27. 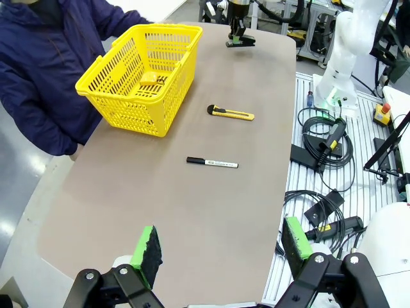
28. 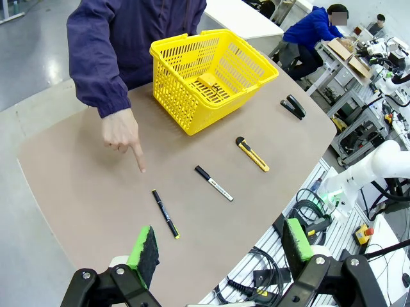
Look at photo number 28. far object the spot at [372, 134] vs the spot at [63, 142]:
The spot at [372, 134]
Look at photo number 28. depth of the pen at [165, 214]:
21 in
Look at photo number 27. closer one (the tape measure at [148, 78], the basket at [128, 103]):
The basket
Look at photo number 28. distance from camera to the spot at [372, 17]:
94 in
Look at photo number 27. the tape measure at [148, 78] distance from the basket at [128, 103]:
12 in
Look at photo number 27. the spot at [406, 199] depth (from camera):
27 in
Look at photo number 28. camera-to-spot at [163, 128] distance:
26 in
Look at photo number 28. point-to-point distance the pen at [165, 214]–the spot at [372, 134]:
103 in
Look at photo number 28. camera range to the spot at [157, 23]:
23 in
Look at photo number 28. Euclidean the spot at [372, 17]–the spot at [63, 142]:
163 in
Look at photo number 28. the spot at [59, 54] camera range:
66 in
